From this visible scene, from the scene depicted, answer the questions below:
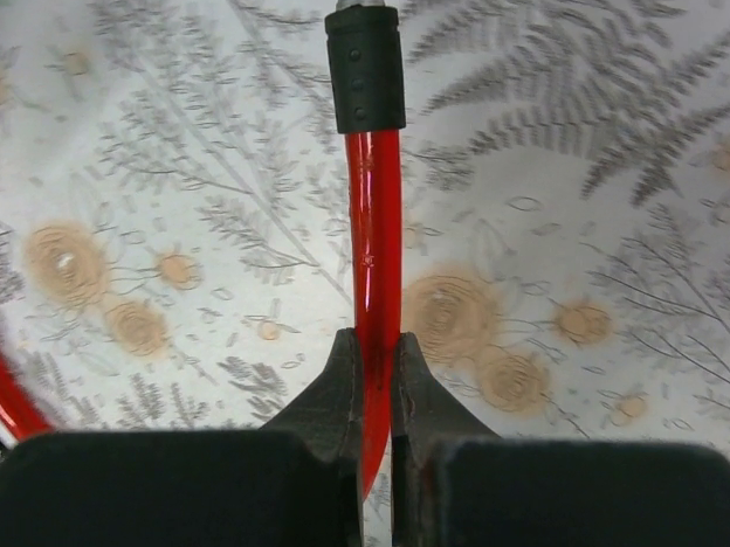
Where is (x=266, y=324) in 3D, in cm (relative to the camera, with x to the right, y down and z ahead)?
(-4.4, 2.3, 22.6)

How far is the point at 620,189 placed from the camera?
7.23 inches

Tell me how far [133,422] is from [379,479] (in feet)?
0.639

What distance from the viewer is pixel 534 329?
206mm

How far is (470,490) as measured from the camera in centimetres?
3.2

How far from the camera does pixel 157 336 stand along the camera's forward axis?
0.778 ft

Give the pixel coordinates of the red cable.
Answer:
(374, 228)

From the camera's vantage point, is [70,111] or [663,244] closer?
[663,244]

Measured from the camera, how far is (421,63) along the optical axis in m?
0.182

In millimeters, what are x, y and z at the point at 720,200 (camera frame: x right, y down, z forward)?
(130, -27, 179)

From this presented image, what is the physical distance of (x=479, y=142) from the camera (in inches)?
7.38

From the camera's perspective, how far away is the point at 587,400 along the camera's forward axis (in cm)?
21.1

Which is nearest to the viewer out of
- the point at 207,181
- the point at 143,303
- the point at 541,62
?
the point at 541,62

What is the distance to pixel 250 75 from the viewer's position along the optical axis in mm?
194

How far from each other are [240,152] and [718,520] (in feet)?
0.651

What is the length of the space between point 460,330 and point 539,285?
0.037 m

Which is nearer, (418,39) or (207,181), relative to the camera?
(418,39)

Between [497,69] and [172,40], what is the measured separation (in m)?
0.122
